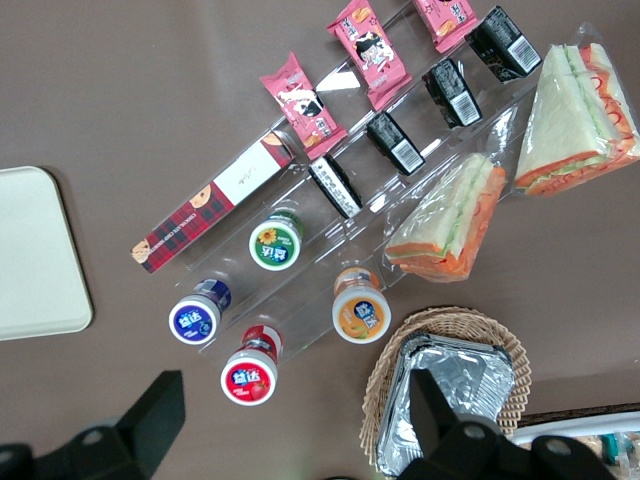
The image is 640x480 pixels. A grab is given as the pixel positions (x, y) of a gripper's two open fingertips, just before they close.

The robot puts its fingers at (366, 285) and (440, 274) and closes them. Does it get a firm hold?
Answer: No

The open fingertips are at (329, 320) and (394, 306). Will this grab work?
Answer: Yes

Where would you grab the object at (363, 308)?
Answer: [[323, 310], [396, 298]]

